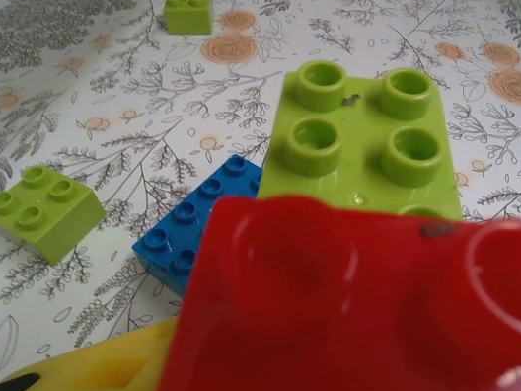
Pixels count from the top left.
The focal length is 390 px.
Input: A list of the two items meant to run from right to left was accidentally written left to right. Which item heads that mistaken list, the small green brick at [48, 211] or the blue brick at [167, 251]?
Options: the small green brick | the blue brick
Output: the small green brick
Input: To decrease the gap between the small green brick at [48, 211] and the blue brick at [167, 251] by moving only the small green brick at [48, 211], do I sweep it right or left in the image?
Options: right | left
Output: right
